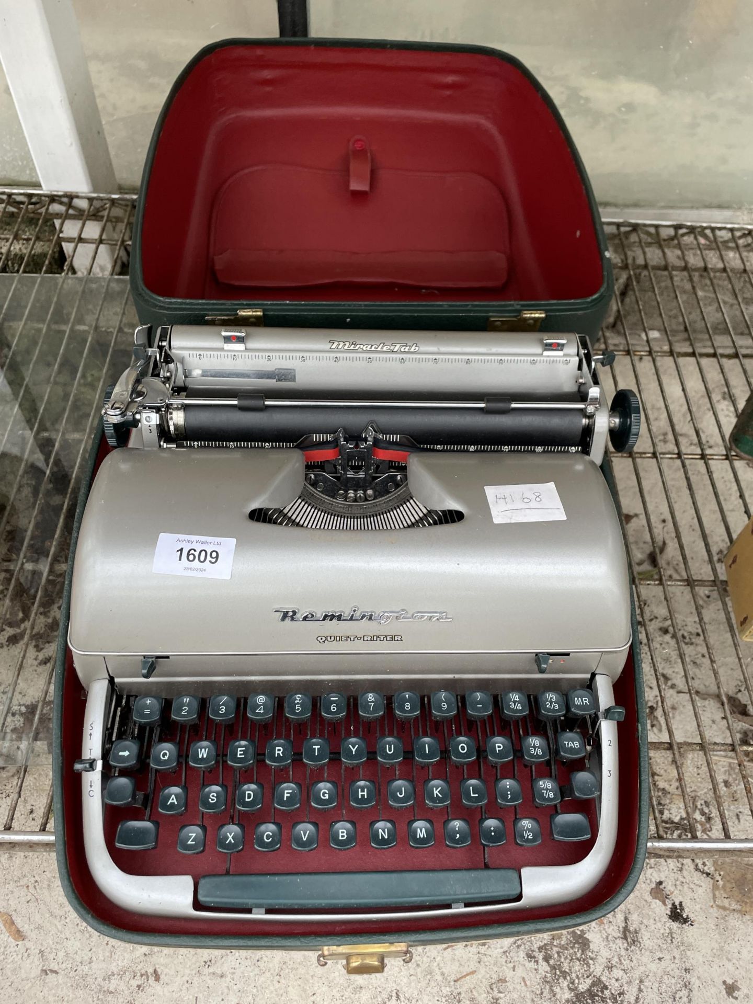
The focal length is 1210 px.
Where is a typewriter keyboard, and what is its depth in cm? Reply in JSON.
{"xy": [353, 794], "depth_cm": 59.4}
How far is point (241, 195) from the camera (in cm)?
87.3
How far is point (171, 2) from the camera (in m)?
0.986
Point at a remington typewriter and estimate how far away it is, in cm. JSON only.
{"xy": [354, 637], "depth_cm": 60.1}
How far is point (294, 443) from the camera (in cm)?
65.7
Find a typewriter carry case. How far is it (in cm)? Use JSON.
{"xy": [376, 257], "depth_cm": 86.6}
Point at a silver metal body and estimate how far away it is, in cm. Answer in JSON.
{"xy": [350, 571], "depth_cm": 59.4}
